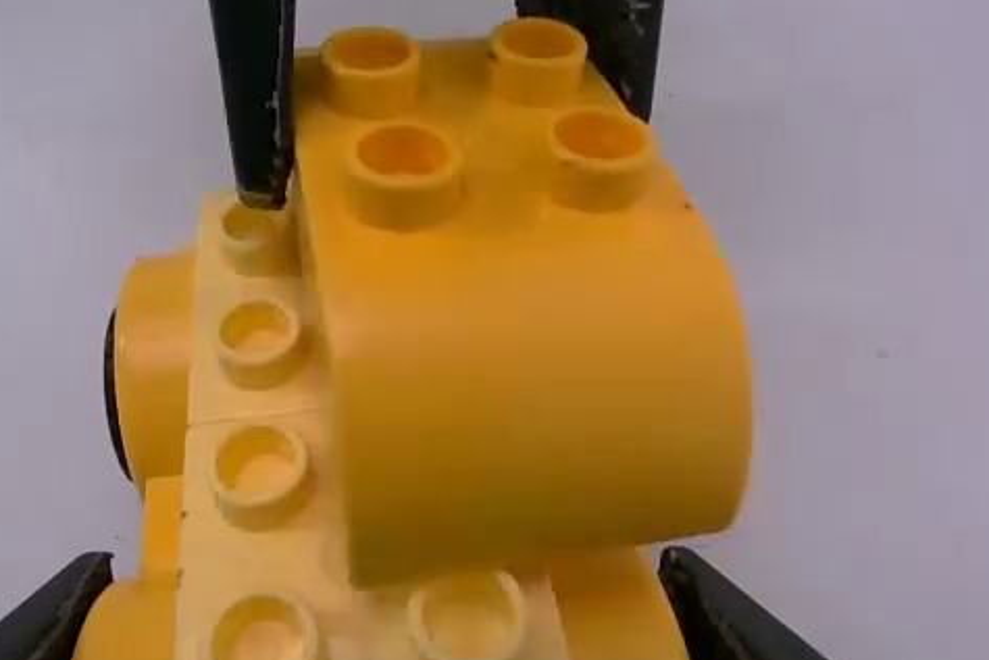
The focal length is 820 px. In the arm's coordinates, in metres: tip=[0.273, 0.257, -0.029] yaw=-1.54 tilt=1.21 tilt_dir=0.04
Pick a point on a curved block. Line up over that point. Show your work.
Curved block: at (544, 354)
Going straight down, the gripper lands at: (393, 600)
Offset right in the image ≈ 0.013 m
Offset up in the image ≈ 0.001 m
Image right, in the arm's axes = (cos(yaw), sin(yaw)) = (cos(-1.54), sin(-1.54)) = (0.031, -1.000)
Image up, in the arm's axes = (-sin(yaw), cos(yaw)) = (1.000, 0.031)
Move = offset right × image right + offset up × image up = 0.013 × (0.031, -1.000) + 0.001 × (1.000, 0.031) = (0.001, -0.013) m
New position = tip + move = (0.273, 0.257) + (0.001, -0.013) = (0.274, 0.244) m
Length of the move = √(0.001² + (-0.013)²) = 0.013 m
Lined up to begin with (within 0.02 m)? 0.013 < 0.02, so yes
